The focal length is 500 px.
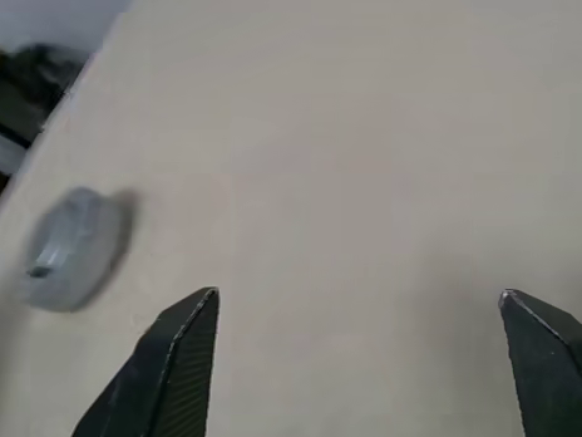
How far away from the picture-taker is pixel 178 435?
0.239ft

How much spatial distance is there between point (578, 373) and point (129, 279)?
10.90 inches

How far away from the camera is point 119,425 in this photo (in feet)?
0.218

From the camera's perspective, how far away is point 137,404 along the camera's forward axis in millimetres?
69

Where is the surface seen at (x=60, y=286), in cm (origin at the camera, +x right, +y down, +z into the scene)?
(-14.6, 4.3, 31.7)

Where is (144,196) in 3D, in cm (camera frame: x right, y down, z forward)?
(-10.1, -1.5, 34.8)

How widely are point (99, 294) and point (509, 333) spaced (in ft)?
0.946

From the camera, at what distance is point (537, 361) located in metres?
0.083

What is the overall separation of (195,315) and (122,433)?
0.087 ft

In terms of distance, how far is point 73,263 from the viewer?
0.315 meters

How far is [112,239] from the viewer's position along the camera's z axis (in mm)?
335

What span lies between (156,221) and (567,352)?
0.278m

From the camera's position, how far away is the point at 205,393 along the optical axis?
3.40 inches

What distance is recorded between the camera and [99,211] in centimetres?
33.6

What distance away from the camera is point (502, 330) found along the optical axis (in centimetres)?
12.2

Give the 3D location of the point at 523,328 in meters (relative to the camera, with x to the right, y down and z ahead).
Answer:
(0.043, 0.020, 0.090)
